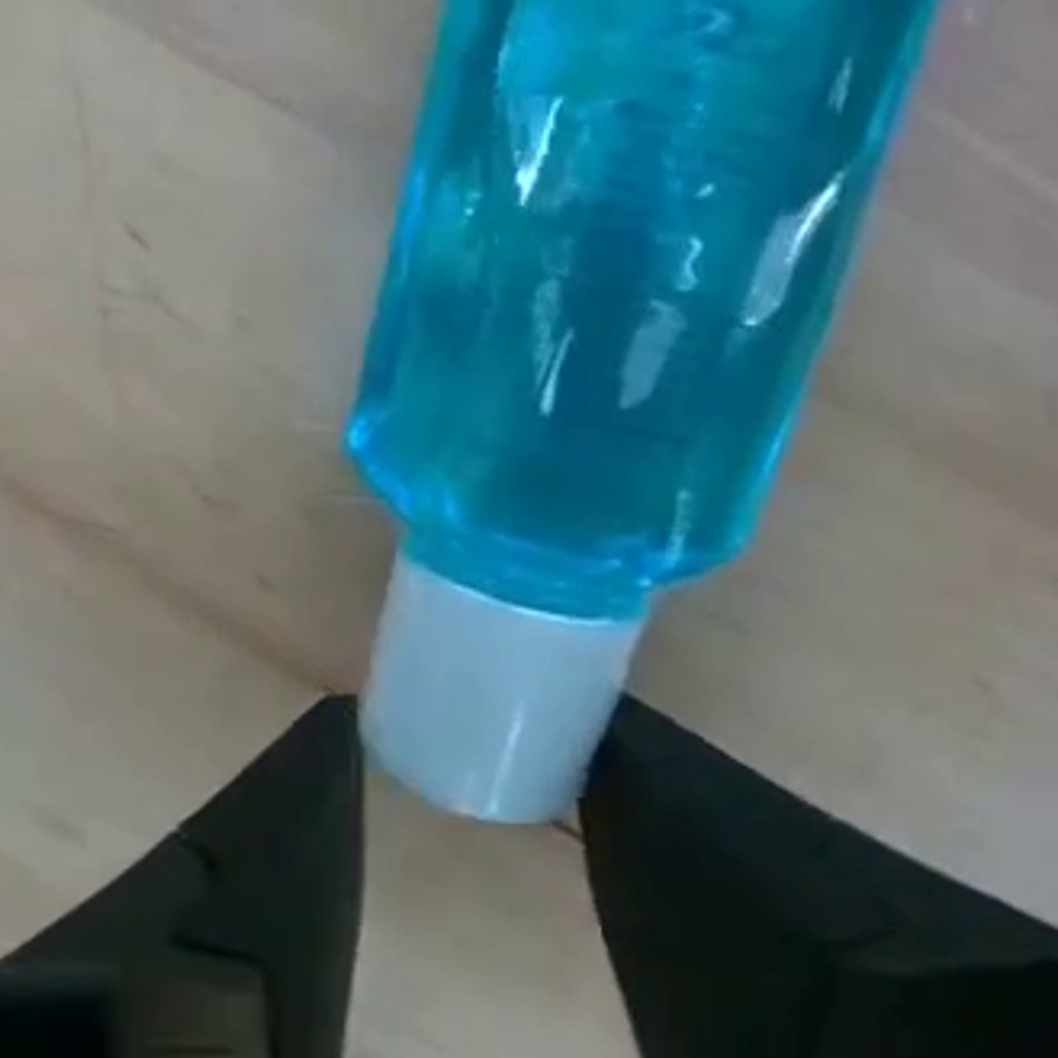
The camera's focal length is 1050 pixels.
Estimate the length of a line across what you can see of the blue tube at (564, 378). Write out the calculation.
Actual size ≈ 3.6 cm
Endpoints: (370, 334), (794, 430)
Size in the image = sqrt((794 - 370)^2 + (430 - 334)^2) = 435 px
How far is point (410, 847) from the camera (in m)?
0.117
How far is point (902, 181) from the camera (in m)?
0.089
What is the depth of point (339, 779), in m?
0.086
